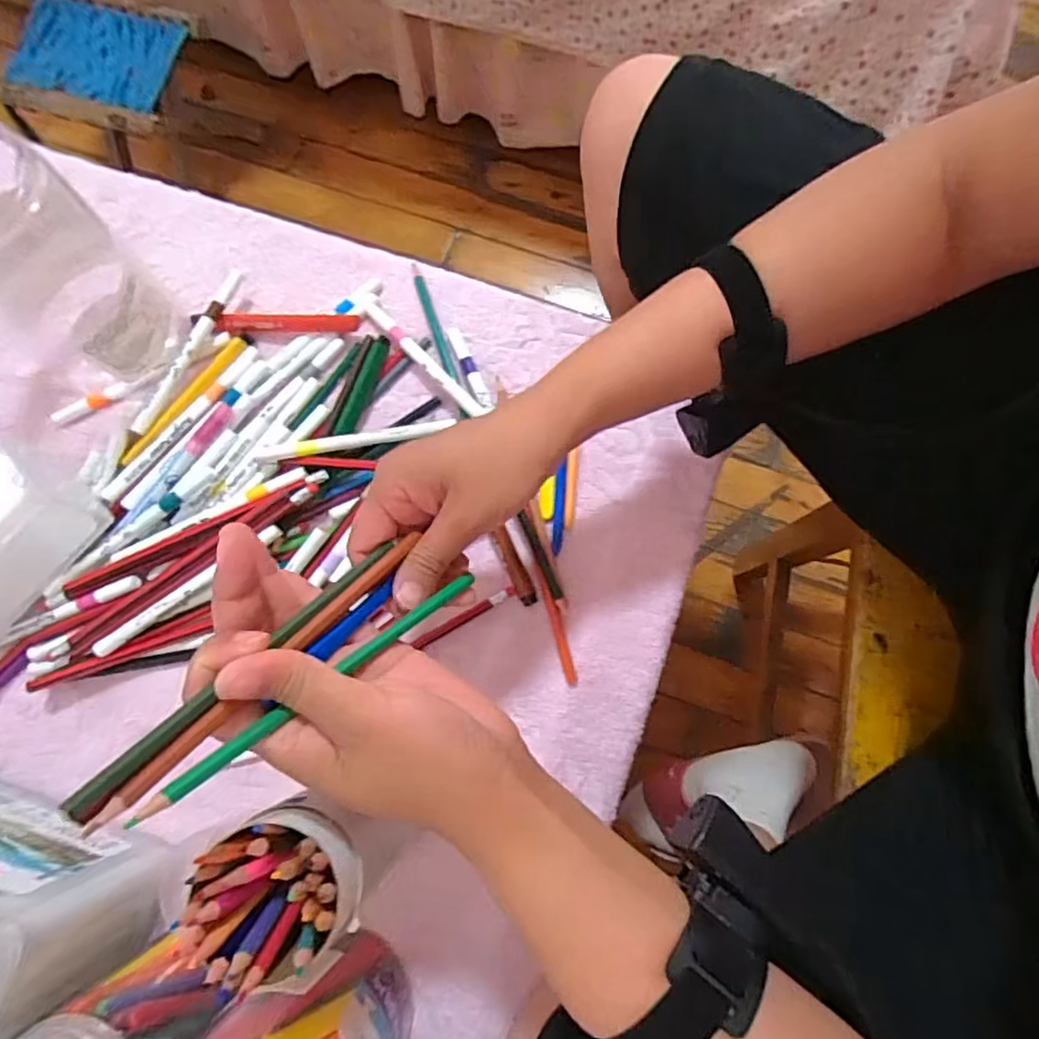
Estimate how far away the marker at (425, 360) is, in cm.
46.3
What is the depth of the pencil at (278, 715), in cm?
26.9
